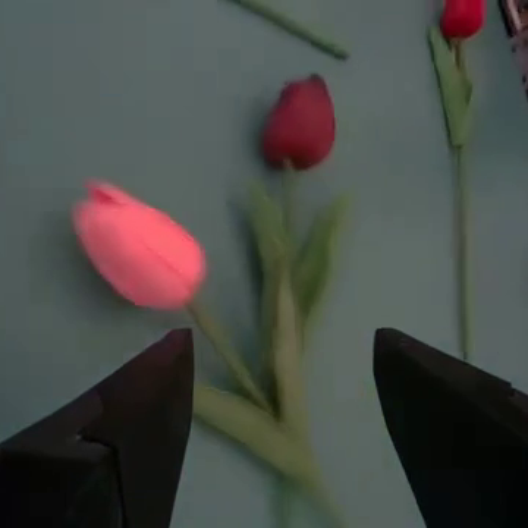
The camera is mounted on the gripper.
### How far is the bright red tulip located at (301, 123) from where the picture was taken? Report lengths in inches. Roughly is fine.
8

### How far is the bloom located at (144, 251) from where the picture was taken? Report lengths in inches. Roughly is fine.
6

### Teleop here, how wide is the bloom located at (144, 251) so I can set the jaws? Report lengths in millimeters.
29

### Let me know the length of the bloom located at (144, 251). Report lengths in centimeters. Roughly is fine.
5

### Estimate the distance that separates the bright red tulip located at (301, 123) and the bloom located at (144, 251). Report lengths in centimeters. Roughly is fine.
10

